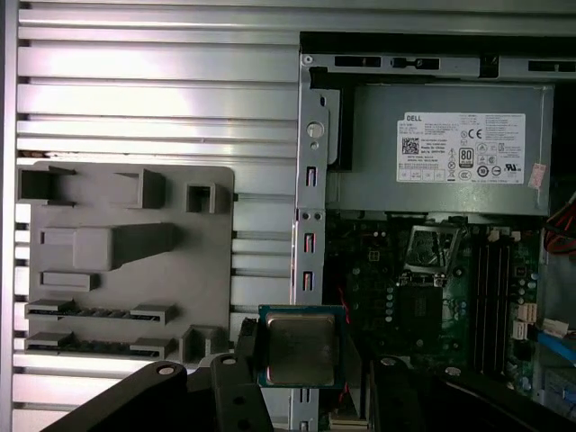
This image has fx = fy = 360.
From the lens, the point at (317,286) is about 205 mm away.
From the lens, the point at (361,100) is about 216 mm away.
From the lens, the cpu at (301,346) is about 154 mm away.
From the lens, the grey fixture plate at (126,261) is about 265 mm away.
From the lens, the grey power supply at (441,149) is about 216 mm away.
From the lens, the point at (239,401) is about 90 mm away.
